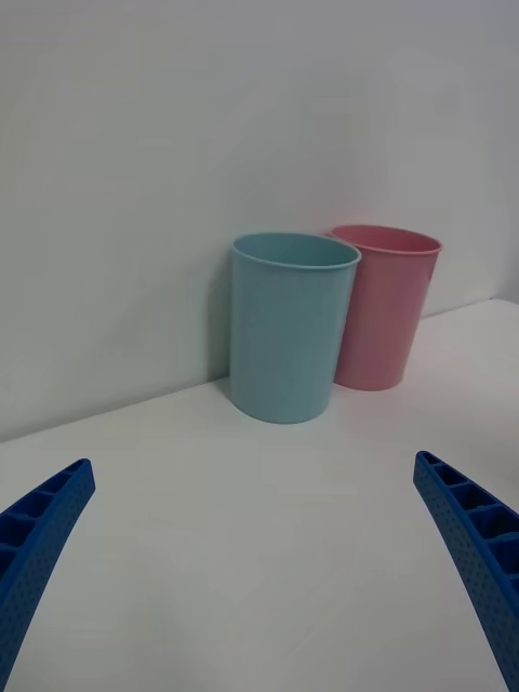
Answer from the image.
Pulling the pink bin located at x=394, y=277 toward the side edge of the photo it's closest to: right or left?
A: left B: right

B

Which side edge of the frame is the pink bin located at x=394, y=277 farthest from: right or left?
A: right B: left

B

